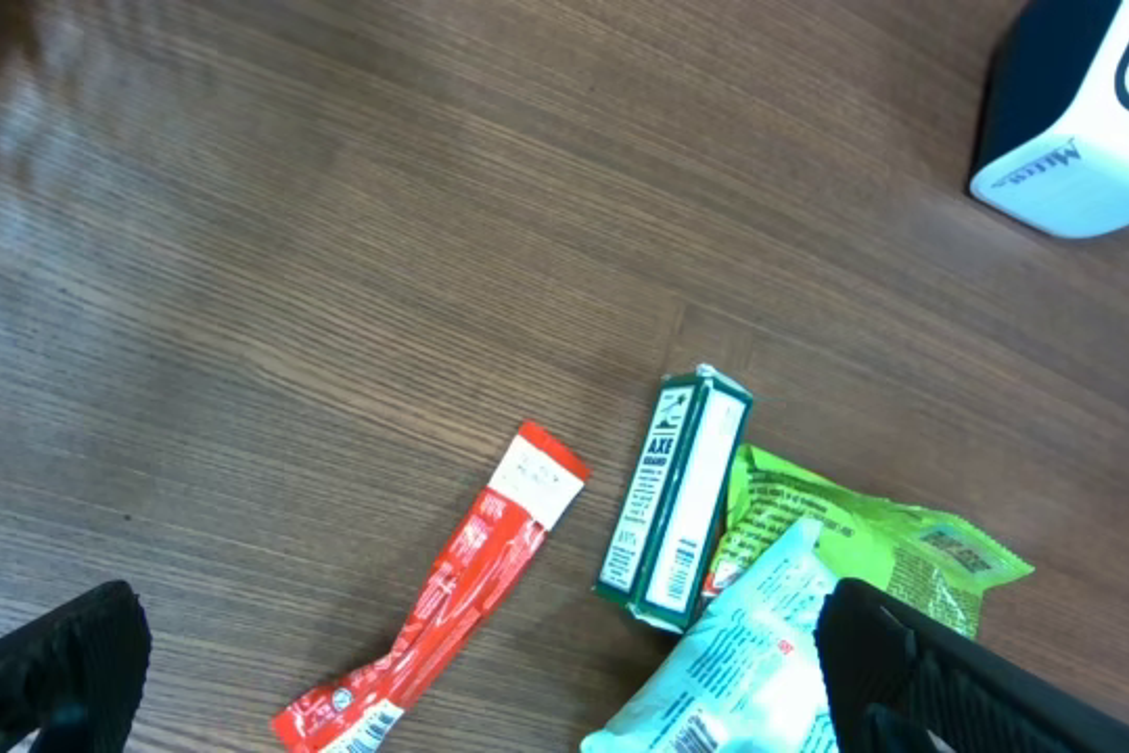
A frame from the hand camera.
Q: What's the span of the green box along its longest direction in inches?
A: 3.8
Q: distance camera the green box
[inches]
A: 9.8
Q: How about the green box, does it exceed 2 inches across? Yes or no?
A: No.
